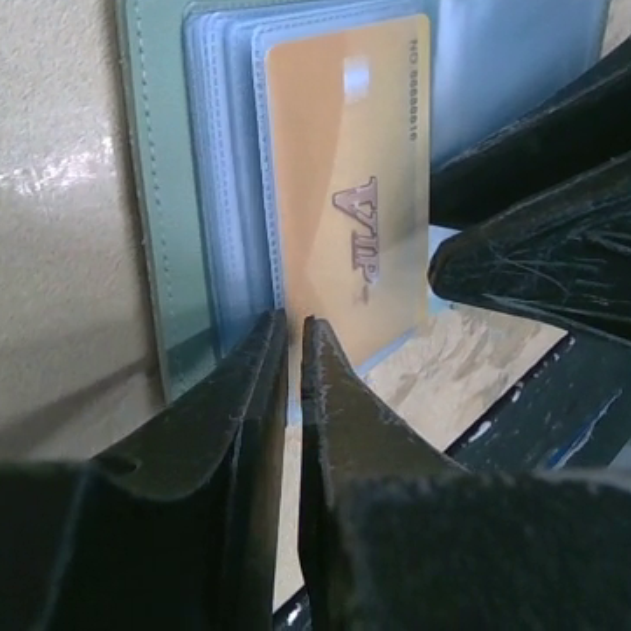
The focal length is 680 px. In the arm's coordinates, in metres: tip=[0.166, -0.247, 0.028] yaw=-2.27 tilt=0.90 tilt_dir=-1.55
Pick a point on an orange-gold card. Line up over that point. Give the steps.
Orange-gold card: at (345, 90)
Going straight down, the gripper lands at: (239, 302)
Gap right in the picture: about 0.019 m
Gap up in the picture: about 0.050 m
Picture right, in the arm's axes = (cos(yaw), sin(yaw)) = (cos(-2.27), sin(-2.27)) = (-0.644, -0.765)
Picture up, in the arm's axes = (-sin(yaw), cos(yaw)) = (0.765, -0.644)
Move = gap right * picture right + gap up * picture up = 0.019 * (-0.644, -0.765) + 0.050 * (0.765, -0.644) = (0.026, -0.047) m
New position = tip + move = (0.166, -0.247) + (0.026, -0.047) = (0.192, -0.294) m
Distance to move = sqrt(0.026^2 + (-0.047)^2) = 0.054 m
Lined up before the move (within 0.02 m)? 0.054 >= 0.02, so no
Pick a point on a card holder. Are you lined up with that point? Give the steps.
Card holder: at (497, 62)
Going straight down, the gripper lands at: (239, 302)
Gap right in the picture: about 0.076 m
Gap up in the picture: about 0.054 m
Picture right, in the arm's axes = (cos(yaw), sin(yaw)) = (cos(-2.27), sin(-2.27)) = (-0.644, -0.765)
Picture up, in the arm's axes = (-sin(yaw), cos(yaw)) = (0.765, -0.644)
Move = gap right * picture right + gap up * picture up = 0.076 * (-0.644, -0.765) + 0.054 * (0.765, -0.644) = (-0.008, -0.093) m
New position = tip + move = (0.166, -0.247) + (-0.008, -0.093) = (0.158, -0.340) m
Distance to move = sqrt((-0.008)^2 + (-0.093)^2) = 0.093 m
Lined up (within 0.02 m)? 0.093 >= 0.02, so no
